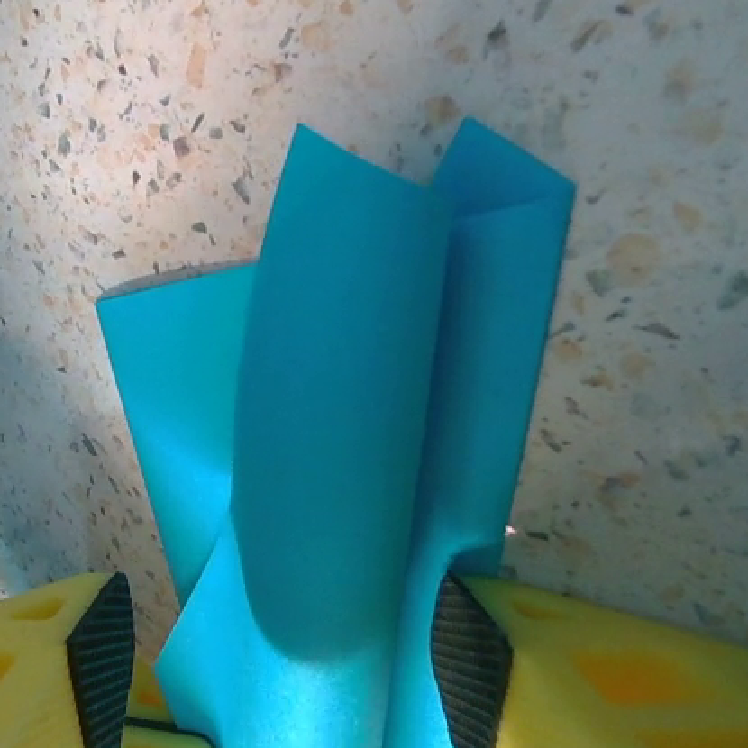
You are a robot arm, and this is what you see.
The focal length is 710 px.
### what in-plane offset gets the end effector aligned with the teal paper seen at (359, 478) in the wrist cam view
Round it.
right 0in and up 1in

